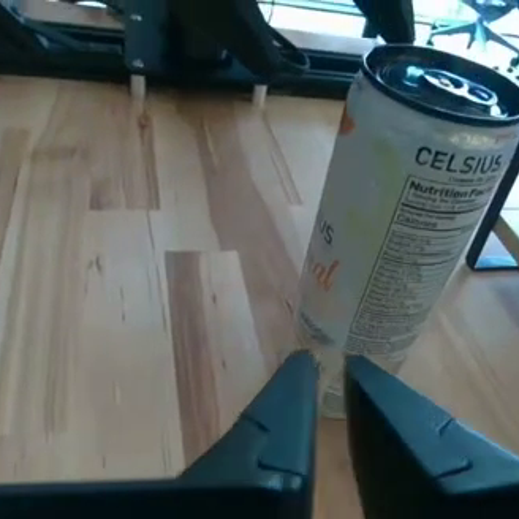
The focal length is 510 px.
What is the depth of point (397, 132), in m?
0.147
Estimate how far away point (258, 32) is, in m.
0.192
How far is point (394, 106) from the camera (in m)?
0.145
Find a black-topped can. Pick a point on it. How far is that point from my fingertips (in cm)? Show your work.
Where the fingertips would meet: pixel (343, 374), depth ≈ 10.9 cm
Black-topped can: pixel (435, 111), depth ≈ 14.1 cm
Ahead = object depth - fingertip depth = 14.1 - 10.9 = 3.2 cm
Right of the fingertips ≈ 2.8 cm
Down from the fingertips ≈ -6.7 cm
Total distance = sqrt(ahead^2 + right^2 + down^2) = sqrt(3.2^2 + 2.8^2 + (-6.7)^2) = 7.9 cm
